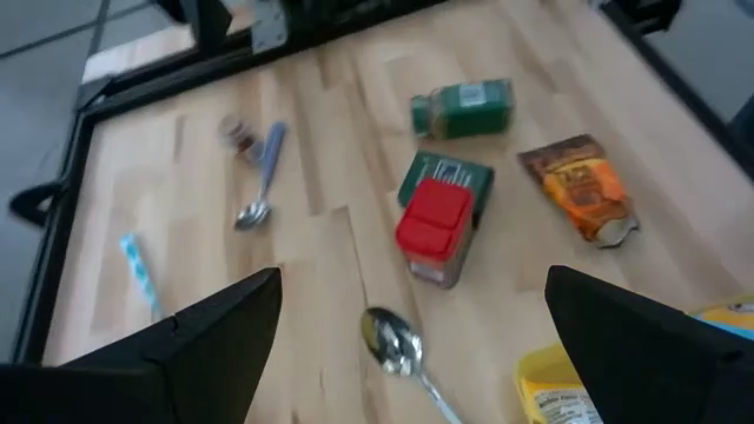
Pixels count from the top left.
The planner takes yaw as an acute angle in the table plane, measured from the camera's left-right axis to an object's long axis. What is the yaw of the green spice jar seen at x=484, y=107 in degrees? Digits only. 1
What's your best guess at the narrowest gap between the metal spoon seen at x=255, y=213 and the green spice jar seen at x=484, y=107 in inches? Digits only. 7
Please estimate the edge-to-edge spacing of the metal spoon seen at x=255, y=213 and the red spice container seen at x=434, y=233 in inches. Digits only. 7
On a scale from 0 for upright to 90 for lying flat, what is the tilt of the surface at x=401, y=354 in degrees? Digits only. 59
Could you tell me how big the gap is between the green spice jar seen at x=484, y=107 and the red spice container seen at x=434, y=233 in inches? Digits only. 4
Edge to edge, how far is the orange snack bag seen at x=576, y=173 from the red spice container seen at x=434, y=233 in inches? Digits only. 3
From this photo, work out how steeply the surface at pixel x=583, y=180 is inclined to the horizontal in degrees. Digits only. 15
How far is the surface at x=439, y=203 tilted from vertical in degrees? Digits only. 89
